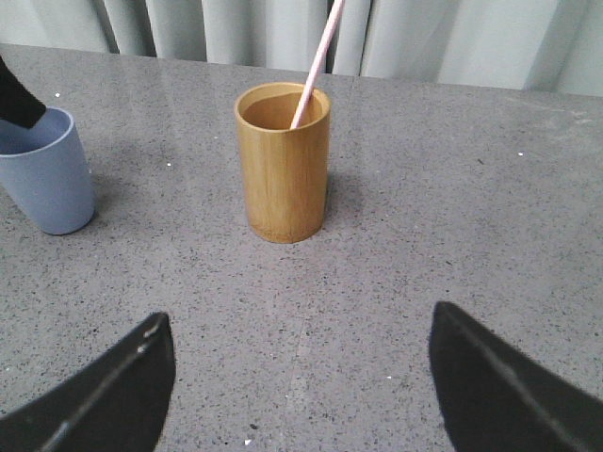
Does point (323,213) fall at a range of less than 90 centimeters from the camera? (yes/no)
yes
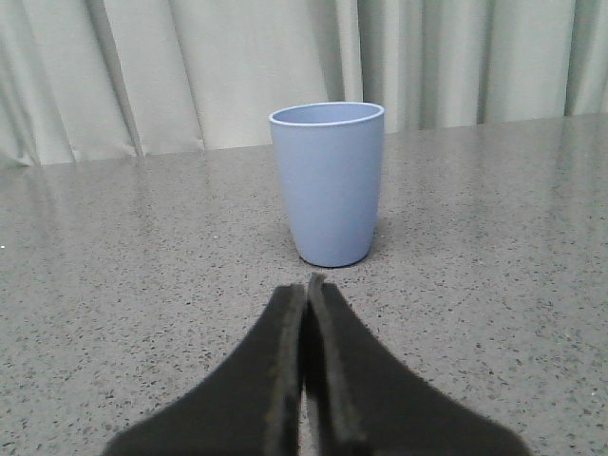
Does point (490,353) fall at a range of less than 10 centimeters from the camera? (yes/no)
no
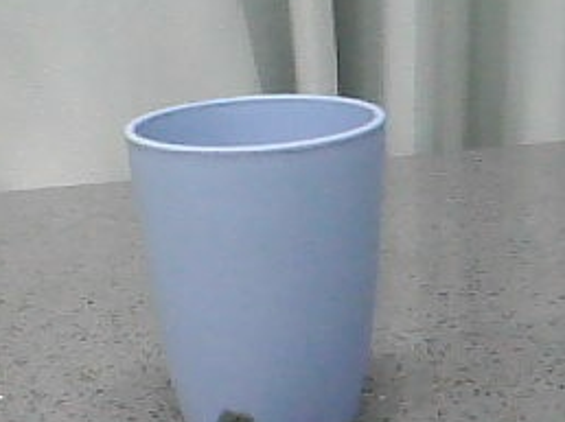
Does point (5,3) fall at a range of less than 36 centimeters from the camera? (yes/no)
no
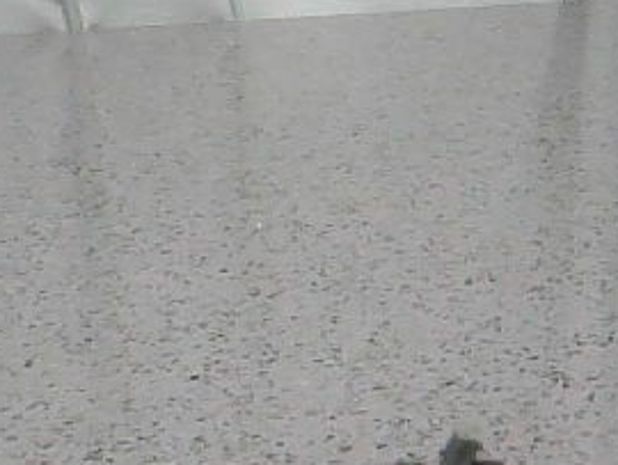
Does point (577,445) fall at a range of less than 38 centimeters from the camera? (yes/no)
yes
